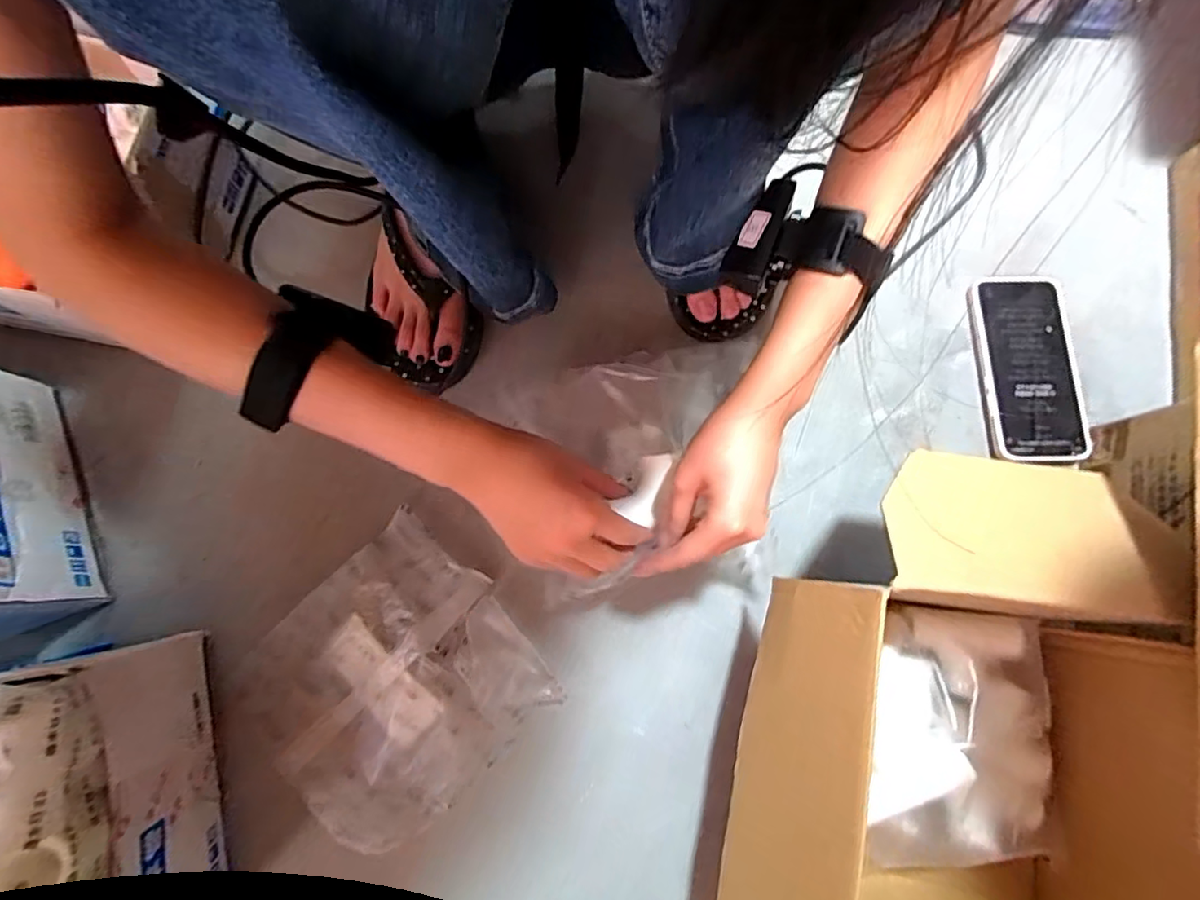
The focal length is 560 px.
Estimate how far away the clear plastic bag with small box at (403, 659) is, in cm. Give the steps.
Edges: (282, 778), (494, 581)
Real span parallel to the image plane ≈ 22.0 cm
Span in pixels = √((494 − 282)² + (778 − 581)²) = 289 px
Distance = focal length × real span ÷ span in pixels = 560 × 22.0 ÷ 289 = 42.6 cm
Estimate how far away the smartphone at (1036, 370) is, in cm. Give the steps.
Edges: (1013, 278), (1046, 464)
Real span parallel to the image plane ≈ 16.3 cm
Span in pixels = √((1046 − 1013)² + (464 − 278)²) = 189 px
Distance = focal length × real span ÷ span in pixels = 560 × 16.3 ÷ 189 = 48.3 cm
